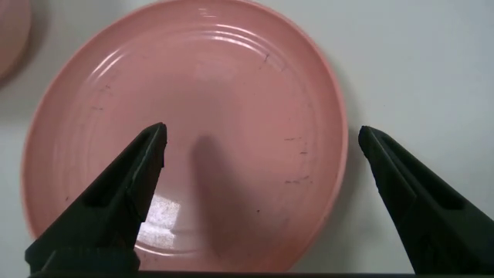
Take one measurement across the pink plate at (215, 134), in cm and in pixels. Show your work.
Real size ≈ 18.4 cm
Edges: (29, 132), (347, 137)
Size in the image = √((347 - 29)² + (137 - 132)²) = 318 px
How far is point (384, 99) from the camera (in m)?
0.15
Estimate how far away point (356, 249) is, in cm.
12.7
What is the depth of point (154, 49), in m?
0.18
